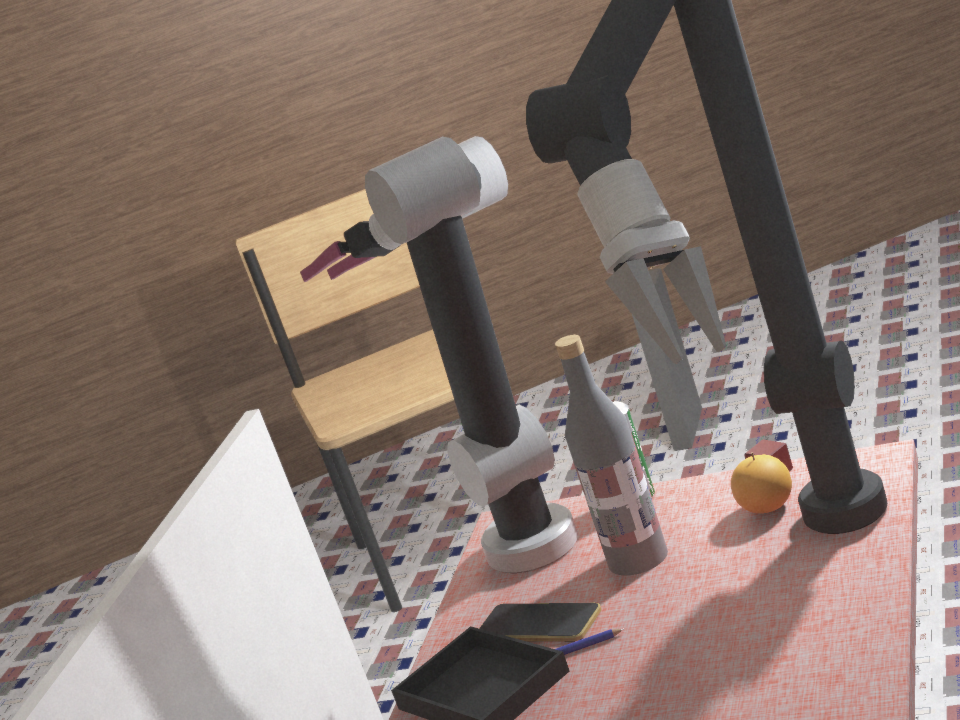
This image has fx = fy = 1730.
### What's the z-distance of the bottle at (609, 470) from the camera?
approximately 2.03 m

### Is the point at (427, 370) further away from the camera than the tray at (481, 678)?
yes

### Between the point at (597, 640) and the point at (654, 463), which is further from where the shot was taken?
the point at (654, 463)

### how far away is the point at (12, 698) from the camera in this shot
approximately 4.17 m

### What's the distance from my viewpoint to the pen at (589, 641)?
approximately 1.96 m

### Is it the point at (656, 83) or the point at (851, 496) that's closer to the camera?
the point at (851, 496)

